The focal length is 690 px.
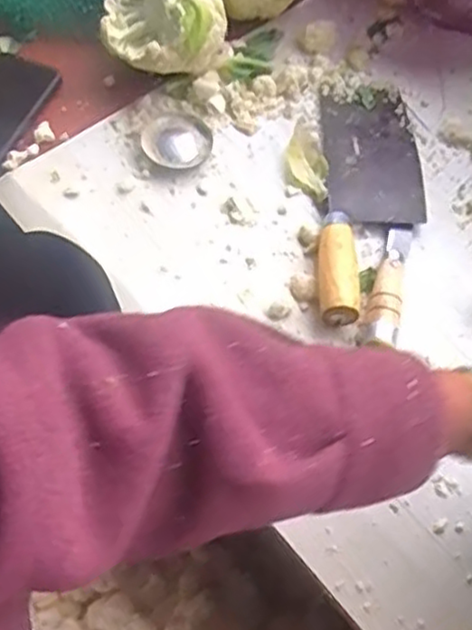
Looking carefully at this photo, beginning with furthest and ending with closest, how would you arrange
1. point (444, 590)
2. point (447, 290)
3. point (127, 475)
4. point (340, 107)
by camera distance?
point (340, 107), point (447, 290), point (444, 590), point (127, 475)

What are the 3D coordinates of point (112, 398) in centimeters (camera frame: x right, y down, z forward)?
(-5.0, 3.4, 27.5)

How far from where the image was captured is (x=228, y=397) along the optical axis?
292 millimetres

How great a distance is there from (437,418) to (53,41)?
56.3 centimetres

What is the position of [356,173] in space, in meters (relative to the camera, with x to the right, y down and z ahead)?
(0.106, -0.124, 0.622)

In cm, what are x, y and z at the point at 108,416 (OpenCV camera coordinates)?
(-5.1, 4.0, 27.2)

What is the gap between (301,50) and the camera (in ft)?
2.28

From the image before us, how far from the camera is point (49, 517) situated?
24.1 centimetres

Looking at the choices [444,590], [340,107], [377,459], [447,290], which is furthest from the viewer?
[340,107]

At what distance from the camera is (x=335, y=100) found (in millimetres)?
666

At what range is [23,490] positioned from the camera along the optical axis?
0.23 m

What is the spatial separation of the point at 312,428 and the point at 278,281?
281 millimetres

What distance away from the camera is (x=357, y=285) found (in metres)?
0.56

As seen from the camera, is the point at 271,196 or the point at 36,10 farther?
the point at 36,10

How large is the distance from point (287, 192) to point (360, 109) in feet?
0.37

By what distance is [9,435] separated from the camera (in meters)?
0.23

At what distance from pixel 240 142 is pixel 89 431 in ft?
1.41

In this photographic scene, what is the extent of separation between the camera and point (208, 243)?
599 mm

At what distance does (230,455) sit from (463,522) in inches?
10.88

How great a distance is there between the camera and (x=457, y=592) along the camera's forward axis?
470 millimetres

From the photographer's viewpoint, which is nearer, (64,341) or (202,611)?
(64,341)

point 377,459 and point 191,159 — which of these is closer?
point 377,459

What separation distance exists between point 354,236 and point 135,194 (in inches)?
7.71
